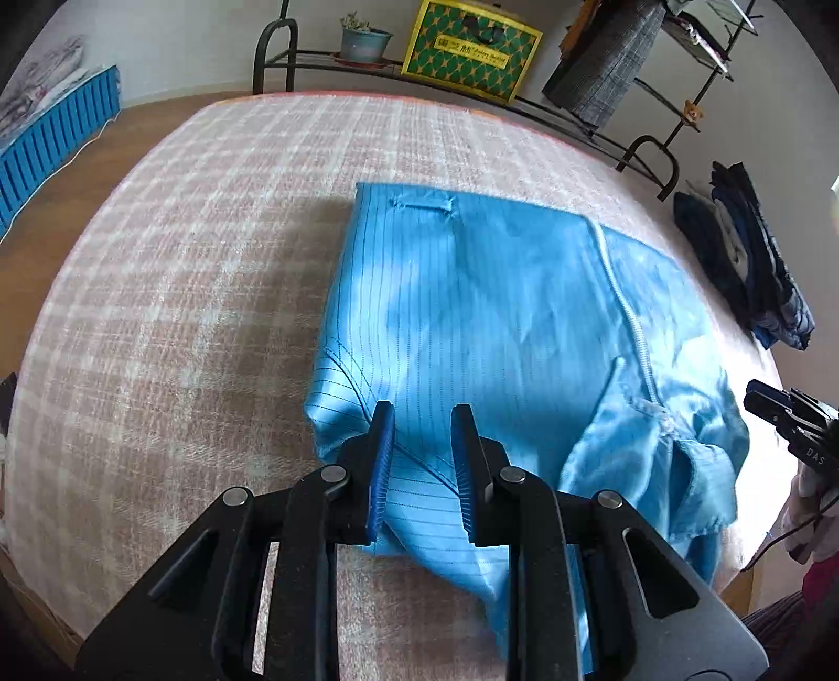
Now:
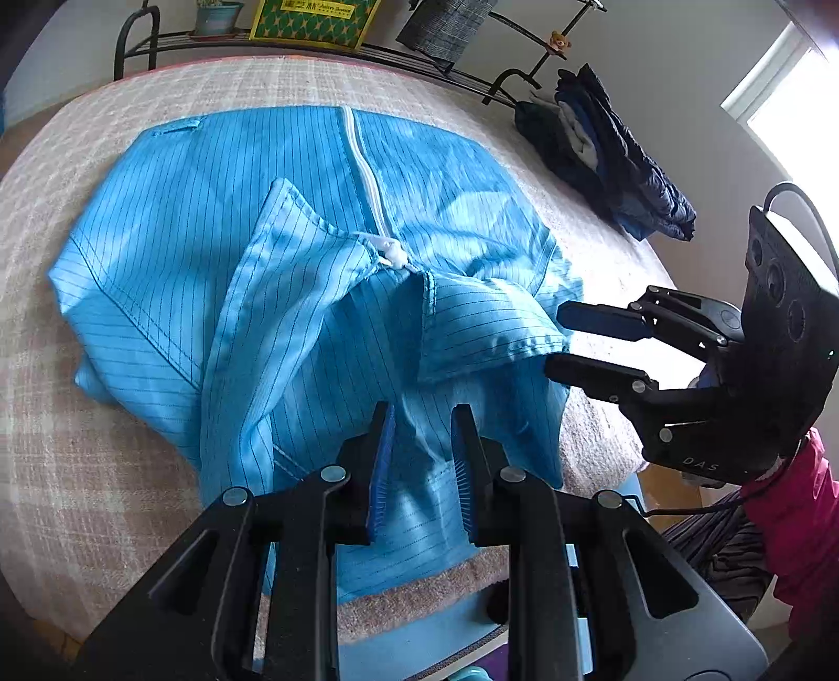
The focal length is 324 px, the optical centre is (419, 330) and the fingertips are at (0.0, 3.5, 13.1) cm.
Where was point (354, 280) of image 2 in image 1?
[652, 459]
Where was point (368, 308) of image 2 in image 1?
[658, 488]
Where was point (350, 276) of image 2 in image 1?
[652, 458]
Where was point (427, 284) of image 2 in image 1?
[692, 467]
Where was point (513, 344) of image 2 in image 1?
[720, 520]
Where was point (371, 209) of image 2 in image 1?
[644, 370]
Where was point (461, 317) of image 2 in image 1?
[704, 500]
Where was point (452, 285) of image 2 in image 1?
[707, 465]
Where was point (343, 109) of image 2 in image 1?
[593, 222]
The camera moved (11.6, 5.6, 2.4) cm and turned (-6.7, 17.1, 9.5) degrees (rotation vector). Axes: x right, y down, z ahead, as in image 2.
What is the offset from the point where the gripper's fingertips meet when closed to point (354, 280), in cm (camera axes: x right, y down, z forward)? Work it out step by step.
Match in image 1: (652, 459)
Lens distortion: too large to triangulate
Estimated depth ≈ 14.5 cm
Right of the camera = (x − centre x) × depth / focal length = (354 − 419) × 14.5 / 324 = -2.9 cm
Down from the camera = (y − centre y) × depth / focal length = (280 − 330) × 14.5 / 324 = -2.2 cm
From the fingertips = (right, down, depth) − fingertips = (-2.9, -2.2, 14.5) − (0.0, 3.5, 13.1) = (-2.9, -5.7, 1.4) cm
Between the fingers? no
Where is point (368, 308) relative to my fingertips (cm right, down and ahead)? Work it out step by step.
Match in image 1: (658, 488)
Lens distortion: too large to triangulate
Estimated depth ≈ 14.6 cm
Right of the camera = (x − centre x) × depth / focal length = (368 − 419) × 14.6 / 324 = -2.3 cm
Down from the camera = (y − centre y) × depth / focal length = (308 − 330) × 14.6 / 324 = -1.0 cm
From the fingertips = (right, down, depth) − fingertips = (-2.3, -1.0, 14.6) − (0.0, 3.5, 13.1) = (-2.3, -4.5, 1.5) cm
Between the fingers? no
